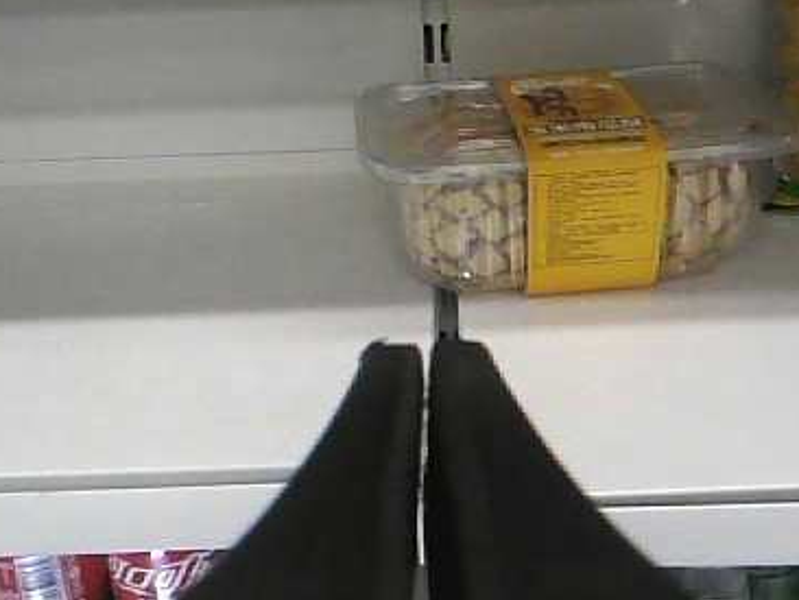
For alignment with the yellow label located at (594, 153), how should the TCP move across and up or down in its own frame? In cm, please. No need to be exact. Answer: Right: 9 centimeters, then down: 13 centimeters.
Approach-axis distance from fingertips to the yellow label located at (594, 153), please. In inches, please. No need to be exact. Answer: Roughly 16 inches.
